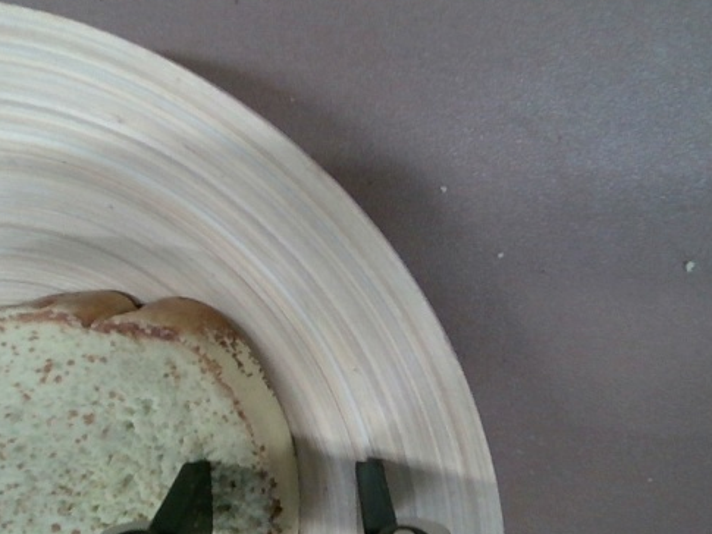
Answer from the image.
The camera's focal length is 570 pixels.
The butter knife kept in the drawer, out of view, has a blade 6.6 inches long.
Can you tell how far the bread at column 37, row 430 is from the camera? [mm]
155
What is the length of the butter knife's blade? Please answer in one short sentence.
The butter knife's blade is 6.6 inches long.
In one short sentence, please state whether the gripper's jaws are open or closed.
The gripper's jaws are open.
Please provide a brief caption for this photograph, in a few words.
Bread on a round plate
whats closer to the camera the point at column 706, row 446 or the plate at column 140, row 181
plate at column 140, row 181
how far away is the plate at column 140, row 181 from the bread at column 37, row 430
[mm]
78
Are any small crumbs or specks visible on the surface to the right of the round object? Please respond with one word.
Yes
